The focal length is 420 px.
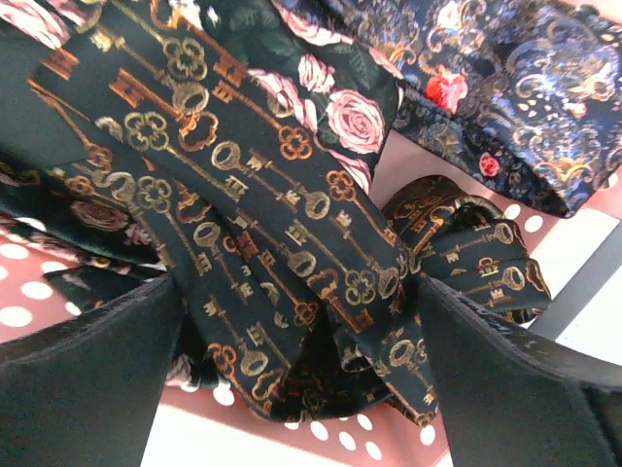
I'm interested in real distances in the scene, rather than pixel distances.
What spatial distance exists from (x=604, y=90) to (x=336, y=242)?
11.6 cm

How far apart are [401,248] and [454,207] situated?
34mm

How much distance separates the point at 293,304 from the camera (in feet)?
0.448

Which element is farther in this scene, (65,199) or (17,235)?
(65,199)

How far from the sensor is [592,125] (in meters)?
0.152

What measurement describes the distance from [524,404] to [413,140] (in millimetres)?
144

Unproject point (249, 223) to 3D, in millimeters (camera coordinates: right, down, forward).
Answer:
(-19, -3, 129)

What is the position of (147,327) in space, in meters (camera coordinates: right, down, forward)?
(-0.045, 0.026, 0.117)

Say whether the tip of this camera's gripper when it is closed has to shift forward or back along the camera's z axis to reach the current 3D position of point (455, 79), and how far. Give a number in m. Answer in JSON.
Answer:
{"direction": "forward", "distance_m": 0.020}

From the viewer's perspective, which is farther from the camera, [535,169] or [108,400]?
[535,169]

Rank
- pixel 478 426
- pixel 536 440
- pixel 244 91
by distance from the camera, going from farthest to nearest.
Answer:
pixel 244 91, pixel 478 426, pixel 536 440

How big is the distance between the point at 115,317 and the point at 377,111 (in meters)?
0.105

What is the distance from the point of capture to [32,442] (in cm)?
7.1

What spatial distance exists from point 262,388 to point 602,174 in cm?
14.8

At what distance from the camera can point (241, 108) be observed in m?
0.120

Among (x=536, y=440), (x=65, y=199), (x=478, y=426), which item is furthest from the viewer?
(x=65, y=199)

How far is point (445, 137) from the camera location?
0.196m

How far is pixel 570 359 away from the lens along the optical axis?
0.254 feet

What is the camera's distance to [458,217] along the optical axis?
15.8cm

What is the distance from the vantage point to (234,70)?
0.389 ft

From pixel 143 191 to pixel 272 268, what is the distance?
1.81 inches

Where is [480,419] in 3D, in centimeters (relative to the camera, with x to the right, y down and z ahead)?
(3.7, 4.1, 9.1)

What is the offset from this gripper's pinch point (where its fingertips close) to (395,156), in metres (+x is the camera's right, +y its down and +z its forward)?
(0.044, -0.055, 0.050)

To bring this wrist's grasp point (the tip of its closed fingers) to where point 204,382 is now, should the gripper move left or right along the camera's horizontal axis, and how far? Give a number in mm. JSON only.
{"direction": "left", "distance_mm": 34}

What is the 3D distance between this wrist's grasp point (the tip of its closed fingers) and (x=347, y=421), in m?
0.077

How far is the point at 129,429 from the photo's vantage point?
0.107m
